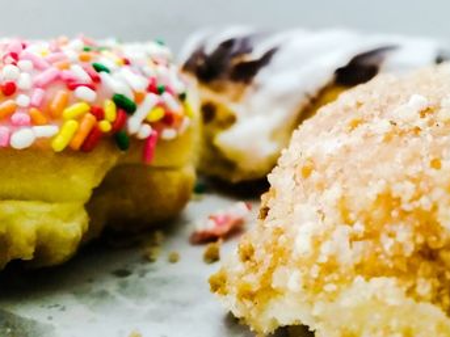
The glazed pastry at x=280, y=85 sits 481 millimetres from the camera.
